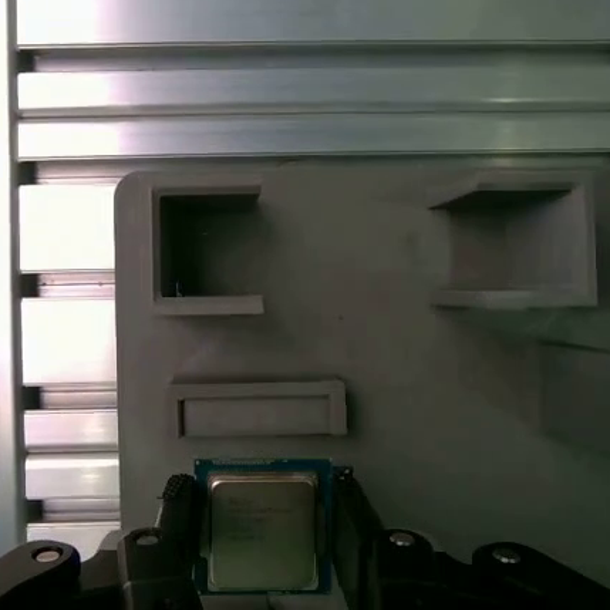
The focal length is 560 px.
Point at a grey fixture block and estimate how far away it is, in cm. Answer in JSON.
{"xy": [519, 233], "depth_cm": 18.2}
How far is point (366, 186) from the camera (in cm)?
19.5
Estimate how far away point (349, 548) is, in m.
0.125
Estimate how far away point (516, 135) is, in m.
0.202
